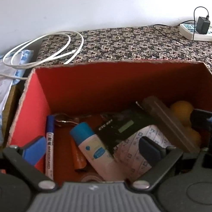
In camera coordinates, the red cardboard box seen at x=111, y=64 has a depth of 23.0 cm.
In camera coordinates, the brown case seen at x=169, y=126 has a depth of 23.2 cm.
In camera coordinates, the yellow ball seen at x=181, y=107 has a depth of 25.3 cm.
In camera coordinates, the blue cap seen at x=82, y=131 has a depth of 25.9 cm.
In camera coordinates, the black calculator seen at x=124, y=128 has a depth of 25.1 cm.
